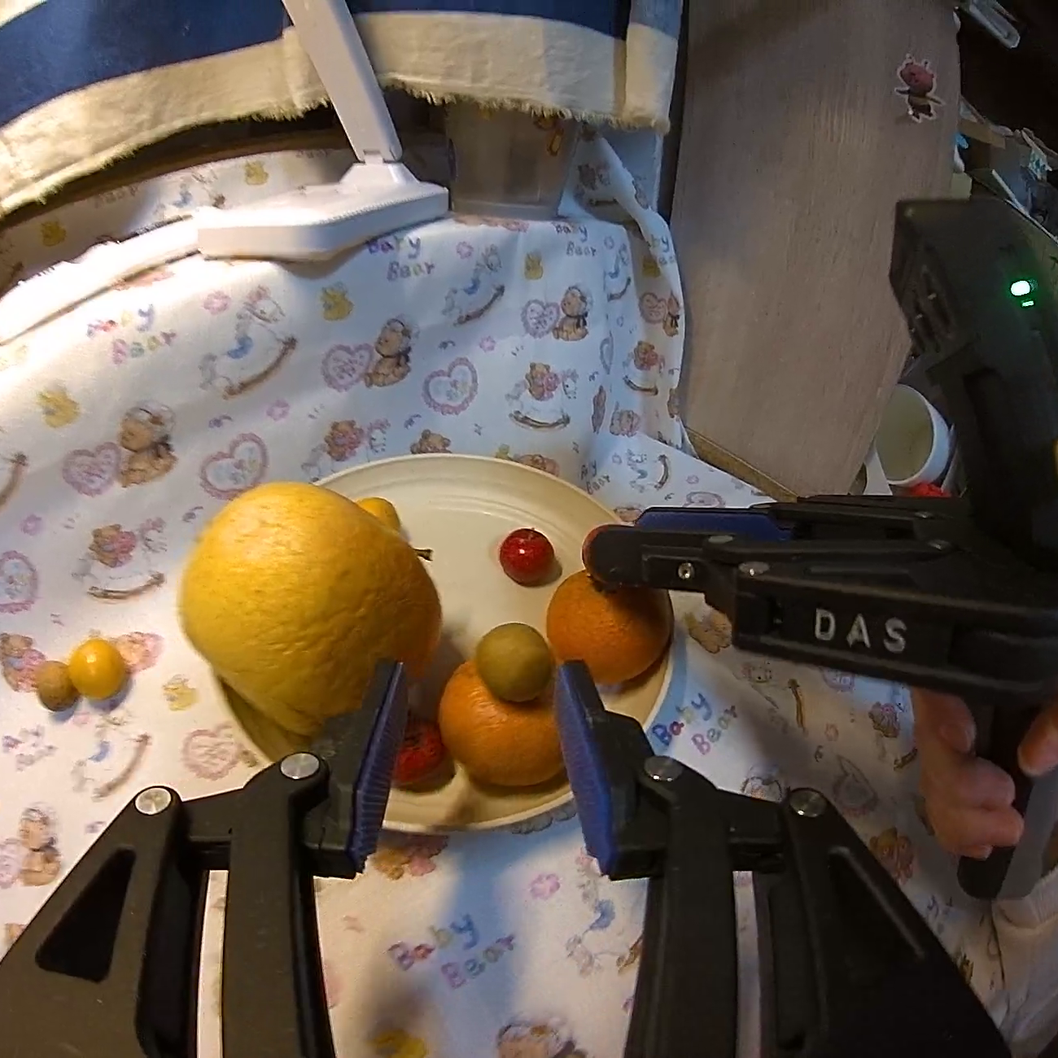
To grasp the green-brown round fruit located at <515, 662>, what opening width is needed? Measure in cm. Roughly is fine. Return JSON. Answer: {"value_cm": 2}
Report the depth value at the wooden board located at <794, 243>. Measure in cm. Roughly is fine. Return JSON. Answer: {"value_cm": 24}
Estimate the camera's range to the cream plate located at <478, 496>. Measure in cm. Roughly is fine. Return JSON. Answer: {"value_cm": 27}
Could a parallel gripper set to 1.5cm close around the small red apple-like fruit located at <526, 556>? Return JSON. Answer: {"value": false}
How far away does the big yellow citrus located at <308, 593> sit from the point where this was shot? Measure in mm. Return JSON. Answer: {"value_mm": 128}
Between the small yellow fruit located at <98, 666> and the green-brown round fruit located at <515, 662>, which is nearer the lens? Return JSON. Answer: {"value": "green-brown round fruit"}
